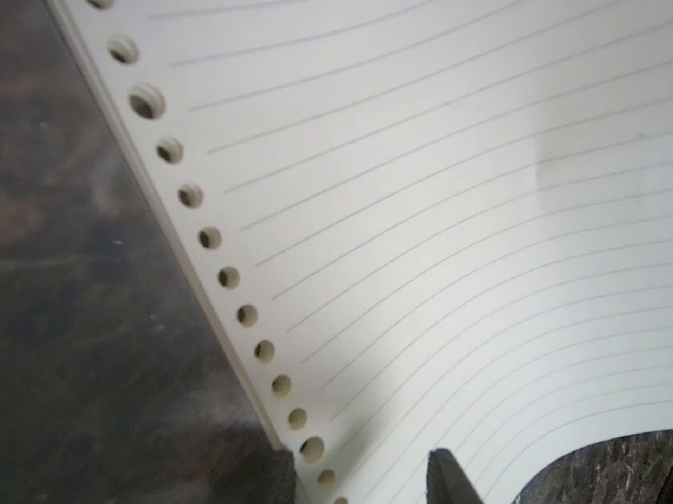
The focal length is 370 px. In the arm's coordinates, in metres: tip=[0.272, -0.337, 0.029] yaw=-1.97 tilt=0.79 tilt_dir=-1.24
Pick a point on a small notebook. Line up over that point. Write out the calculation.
Small notebook: pixel (473, 154)
Where the gripper would land: (332, 450)
Offset right in the image ≈ 0.042 m
Offset up in the image ≈ 0.083 m
Image right, in the arm's axes = (cos(yaw), sin(yaw)) = (cos(-1.97), sin(-1.97)) = (-0.389, -0.921)
Image up, in the arm's axes = (-sin(yaw), cos(yaw)) = (0.921, -0.389)
Move = offset right × image right + offset up × image up = 0.042 × (-0.389, -0.921) + 0.083 × (0.921, -0.389) = (0.060, -0.071) m
Target = tip + move = (0.272, -0.337) + (0.060, -0.071) = (0.332, -0.408) m
Distance to move = √(0.060² + (-0.071)²) = 0.093 m
Lined up to begin with (within 0.02 m)? 0.093 ≥ 0.02, so no
